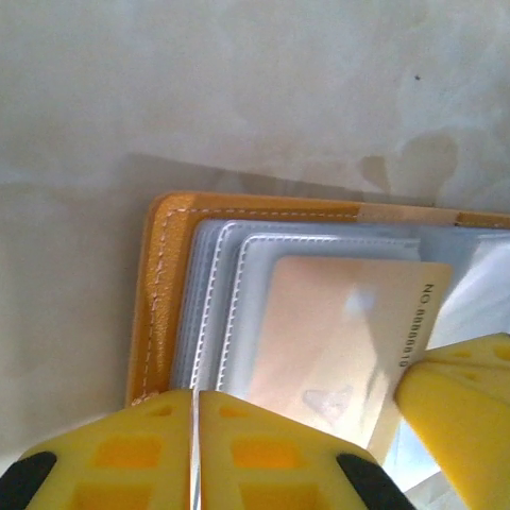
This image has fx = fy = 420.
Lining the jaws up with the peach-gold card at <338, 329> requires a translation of 3.5 cm to the right and 1.1 cm up.
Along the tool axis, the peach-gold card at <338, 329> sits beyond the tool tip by 1.5 cm.
